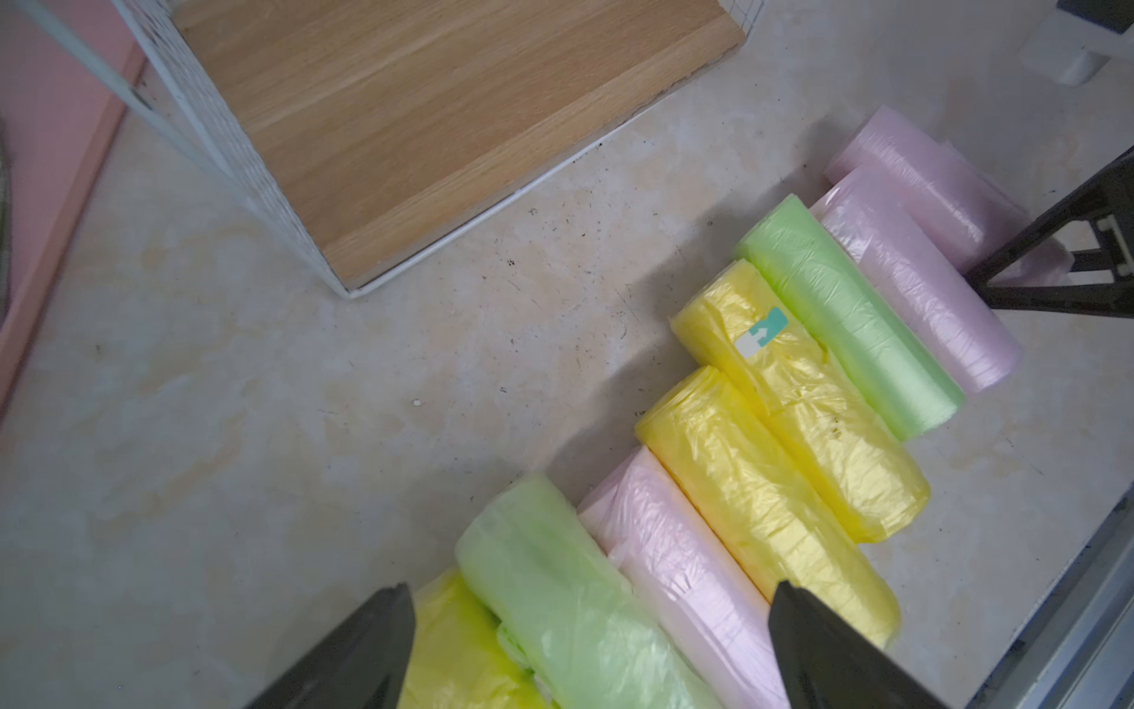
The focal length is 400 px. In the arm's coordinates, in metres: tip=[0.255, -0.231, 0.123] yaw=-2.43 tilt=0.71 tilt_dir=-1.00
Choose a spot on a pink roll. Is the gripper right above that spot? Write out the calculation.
Pink roll: at (639, 518)
Where the gripper would land: (563, 553)
Error right in the picture ≈ 0.034 m
Error up in the picture ≈ 0.010 m
Picture right, in the arm's axes = (cos(yaw), sin(yaw)) = (cos(-2.43), sin(-2.43)) = (-0.757, -0.653)
Picture up, in the arm's axes = (-sin(yaw), cos(yaw)) = (0.653, -0.757)
Move = error right × picture right + error up × picture up = 0.034 × (-0.757, -0.653) + 0.010 × (0.653, -0.757) = (-0.019, -0.030) m
Goal = tip + move = (0.255, -0.231) + (-0.019, -0.030) = (0.236, -0.261) m
Distance to move = √((-0.019)² + (-0.030)²) = 0.036 m
Lined up (within 0.02 m)? 0.036 ≥ 0.02, so no
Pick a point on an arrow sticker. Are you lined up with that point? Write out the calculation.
Arrow sticker: at (762, 333)
Where the gripper would land: (563, 553)
Error right in the picture ≈ 0.091 m
Error up in the picture ≈ 0.086 m
Picture right, in the arm's axes = (cos(yaw), sin(yaw)) = (cos(-2.43), sin(-2.43)) = (-0.757, -0.653)
Picture up, in the arm's axes = (-sin(yaw), cos(yaw)) = (0.653, -0.757)
Move = error right × picture right + error up × picture up = 0.091 × (-0.757, -0.653) + 0.086 × (0.653, -0.757) = (-0.013, -0.125) m
Goal = tip + move = (0.255, -0.231) + (-0.013, -0.125) = (0.242, -0.356) m
Distance to move = √((-0.013)² + (-0.125)²) = 0.126 m
Lined up (within 0.02 m)? 0.126 ≥ 0.02, so no
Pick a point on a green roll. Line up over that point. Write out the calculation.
Green roll: at (789, 247)
Where the gripper would land: (563, 553)
Error right in the picture ≈ 0.112 m
Error up in the picture ≈ 0.130 m
Picture right, in the arm's axes = (cos(yaw), sin(yaw)) = (cos(-2.43), sin(-2.43)) = (-0.757, -0.653)
Picture up, in the arm's axes = (-sin(yaw), cos(yaw)) = (0.653, -0.757)
Move = error right × picture right + error up × picture up = 0.112 × (-0.757, -0.653) + 0.130 × (0.653, -0.757) = (0.000, -0.172) m
Goal = tip + move = (0.255, -0.231) + (0.000, -0.172) = (0.255, -0.403) m
Distance to move = √(0.000² + (-0.172)²) = 0.172 m
Already lined up (within 0.02 m)? 0.172 ≥ 0.02, so no
